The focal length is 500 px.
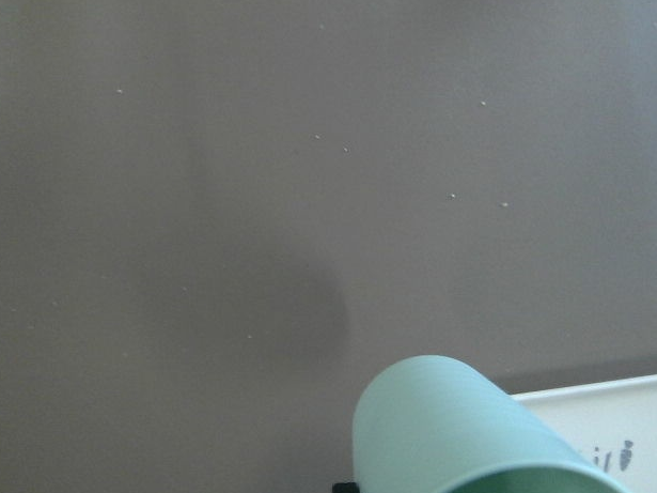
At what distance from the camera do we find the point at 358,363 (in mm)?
269

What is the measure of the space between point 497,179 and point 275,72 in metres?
0.141

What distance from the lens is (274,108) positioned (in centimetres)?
27.7

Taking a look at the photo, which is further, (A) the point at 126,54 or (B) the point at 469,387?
(A) the point at 126,54

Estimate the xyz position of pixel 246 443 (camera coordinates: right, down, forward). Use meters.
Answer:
(-0.043, 0.102, 0.258)

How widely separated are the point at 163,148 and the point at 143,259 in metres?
0.061

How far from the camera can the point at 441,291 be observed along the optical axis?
0.278 m

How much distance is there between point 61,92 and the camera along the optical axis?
26.3cm

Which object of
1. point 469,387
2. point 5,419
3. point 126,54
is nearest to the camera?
point 469,387

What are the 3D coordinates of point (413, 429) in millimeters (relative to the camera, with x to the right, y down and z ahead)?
(26, 56, 154)

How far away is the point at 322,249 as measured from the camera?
272 millimetres

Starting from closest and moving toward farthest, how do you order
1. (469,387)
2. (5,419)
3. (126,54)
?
(469,387) → (5,419) → (126,54)

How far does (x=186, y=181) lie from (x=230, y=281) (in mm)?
59

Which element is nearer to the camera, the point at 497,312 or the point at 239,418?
the point at 239,418

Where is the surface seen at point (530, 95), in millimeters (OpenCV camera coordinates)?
(120, -90, 296)

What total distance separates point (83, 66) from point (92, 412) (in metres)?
0.181

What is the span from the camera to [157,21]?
0.273 metres

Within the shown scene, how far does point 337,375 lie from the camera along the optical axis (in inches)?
10.50

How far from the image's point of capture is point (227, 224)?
0.877 ft

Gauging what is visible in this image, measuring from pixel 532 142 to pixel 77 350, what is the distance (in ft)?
0.906

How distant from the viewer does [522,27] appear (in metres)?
0.300

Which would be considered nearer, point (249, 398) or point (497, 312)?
point (249, 398)

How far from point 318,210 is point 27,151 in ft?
0.511
